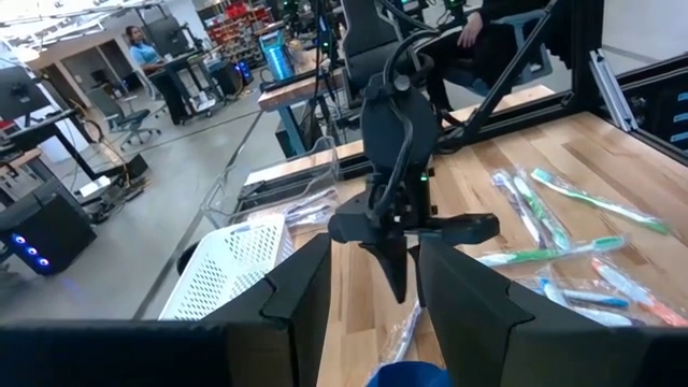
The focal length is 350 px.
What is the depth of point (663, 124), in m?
0.66
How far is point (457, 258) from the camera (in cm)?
8.7
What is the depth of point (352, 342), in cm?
41.3
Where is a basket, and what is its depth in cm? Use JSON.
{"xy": [240, 252], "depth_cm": 57.9}
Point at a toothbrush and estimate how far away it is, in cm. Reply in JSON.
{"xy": [560, 237], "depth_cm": 43.1}
